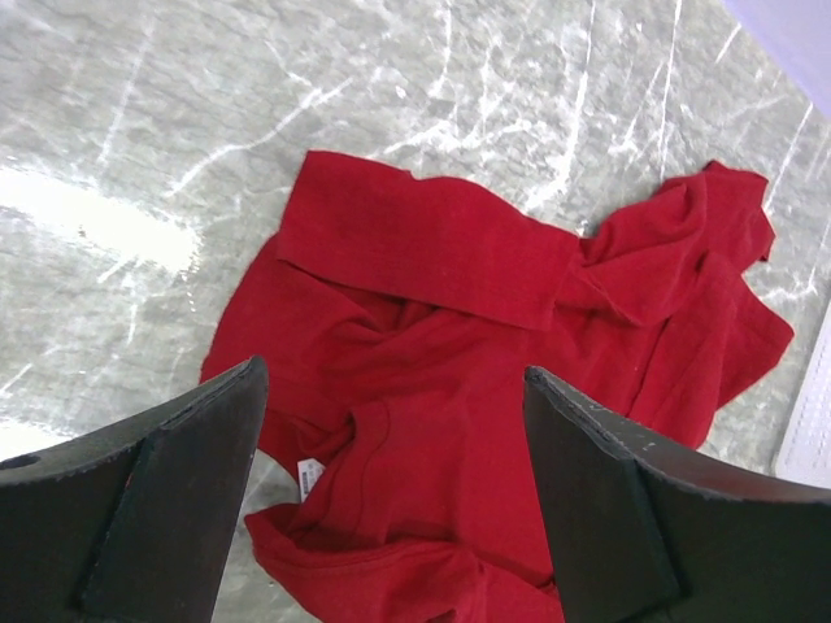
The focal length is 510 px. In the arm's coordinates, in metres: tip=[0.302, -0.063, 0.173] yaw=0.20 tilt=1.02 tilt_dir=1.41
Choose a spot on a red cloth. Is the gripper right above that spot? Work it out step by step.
Red cloth: pixel (399, 304)
Where the gripper would land: (276, 356)
Error right in the image ≈ 0.078 m
Error up in the image ≈ 0.031 m
Image right, in the arm's axes = (cos(yaw), sin(yaw)) = (cos(0.20), sin(0.20)) = (0.980, 0.199)
Image up, in the arm's axes = (-sin(yaw), cos(yaw)) = (-0.199, 0.980)
Move = error right · image right + error up · image up = 0.078 · (0.980, 0.199) + 0.031 · (-0.199, 0.980) = (0.070, 0.046) m
Target = tip + move = (0.302, -0.063) + (0.070, 0.046) = (0.372, -0.017) m
Distance to move = √(0.070² + 0.046²) = 0.084 m
Lined up (within 0.02 m)? 0.084 ≥ 0.02, so no
